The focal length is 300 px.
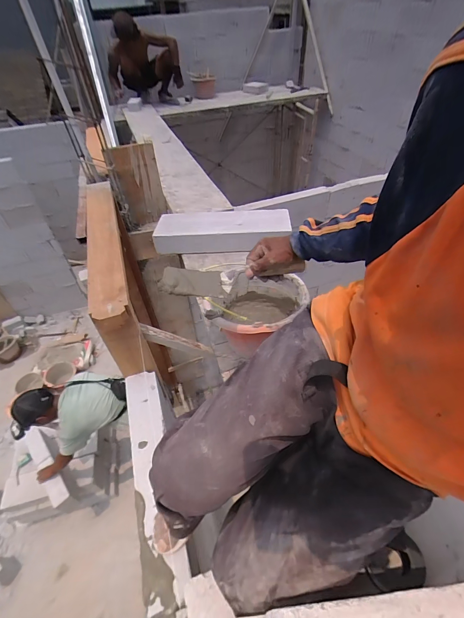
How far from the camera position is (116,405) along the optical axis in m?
1.773

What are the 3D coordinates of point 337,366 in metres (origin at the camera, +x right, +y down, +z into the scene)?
(0.144, 0.079, 0.412)

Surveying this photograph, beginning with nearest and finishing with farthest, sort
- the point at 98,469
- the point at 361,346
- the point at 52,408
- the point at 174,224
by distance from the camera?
the point at 361,346, the point at 174,224, the point at 52,408, the point at 98,469

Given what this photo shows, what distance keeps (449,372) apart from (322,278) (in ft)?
2.156

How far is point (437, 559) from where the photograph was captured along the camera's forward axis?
49.9cm

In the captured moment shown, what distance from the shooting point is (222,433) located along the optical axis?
35.4cm

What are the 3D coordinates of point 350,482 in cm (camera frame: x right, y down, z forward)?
(16.3, 24.0, 41.7)

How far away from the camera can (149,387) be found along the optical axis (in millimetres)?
1009

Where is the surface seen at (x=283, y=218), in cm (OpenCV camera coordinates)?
(24.2, -42.8, 142.7)

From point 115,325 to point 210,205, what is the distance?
1.037 meters

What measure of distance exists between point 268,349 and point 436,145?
32.3cm

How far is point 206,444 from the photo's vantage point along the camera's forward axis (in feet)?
1.129

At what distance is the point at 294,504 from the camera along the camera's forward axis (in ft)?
1.416

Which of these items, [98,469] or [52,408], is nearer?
[52,408]

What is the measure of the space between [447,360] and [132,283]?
6.101ft

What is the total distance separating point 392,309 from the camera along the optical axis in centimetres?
27.5

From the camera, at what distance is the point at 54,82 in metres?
1.219

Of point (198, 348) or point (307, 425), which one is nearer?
point (307, 425)

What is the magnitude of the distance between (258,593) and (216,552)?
8.2 cm

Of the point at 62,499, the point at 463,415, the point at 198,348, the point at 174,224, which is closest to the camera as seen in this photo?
the point at 463,415

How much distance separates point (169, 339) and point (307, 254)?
0.644 m

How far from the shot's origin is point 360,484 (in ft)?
1.359

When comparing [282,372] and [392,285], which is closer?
[392,285]
